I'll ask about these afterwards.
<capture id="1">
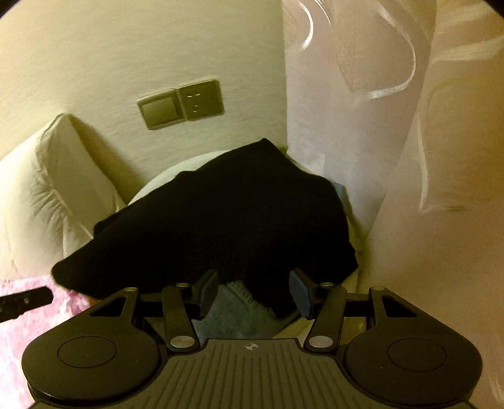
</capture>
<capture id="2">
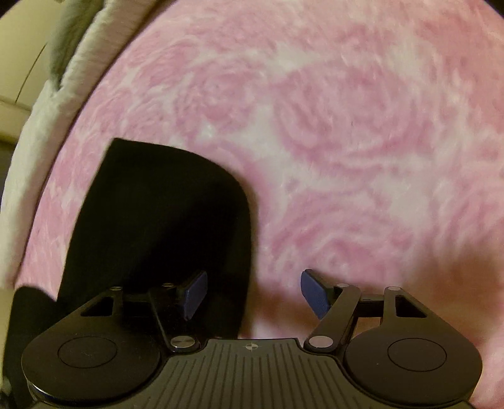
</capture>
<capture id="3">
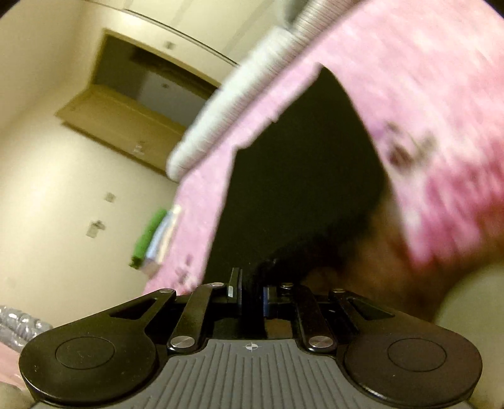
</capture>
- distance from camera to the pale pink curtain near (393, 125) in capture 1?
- Around 185 mm.
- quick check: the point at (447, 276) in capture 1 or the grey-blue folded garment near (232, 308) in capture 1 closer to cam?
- Pretty sure it's the point at (447, 276) in capture 1.
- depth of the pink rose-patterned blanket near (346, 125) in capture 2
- I'd say 153 mm.
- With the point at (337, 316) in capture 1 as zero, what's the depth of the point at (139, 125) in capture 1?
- The gap is 358 mm.
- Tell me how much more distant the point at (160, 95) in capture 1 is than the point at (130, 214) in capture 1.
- About 77 mm.
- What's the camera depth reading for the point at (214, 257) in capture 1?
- Somewhere near 278 mm.
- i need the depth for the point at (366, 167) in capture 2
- Roughly 143 mm.
